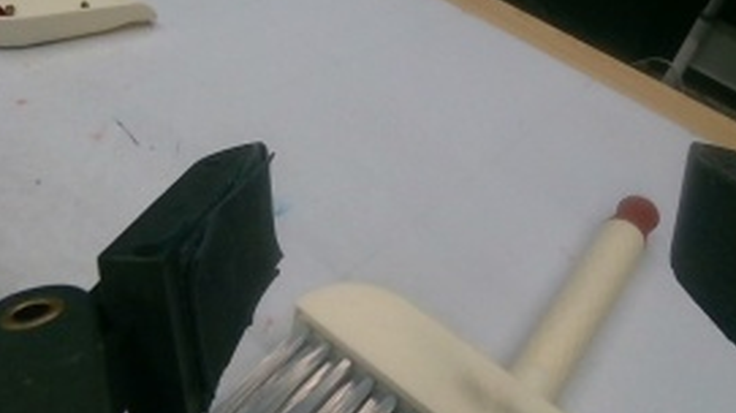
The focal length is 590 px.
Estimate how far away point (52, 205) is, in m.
0.241
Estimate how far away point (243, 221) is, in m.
0.085
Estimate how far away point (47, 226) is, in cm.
23.1
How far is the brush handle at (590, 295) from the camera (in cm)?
24.1
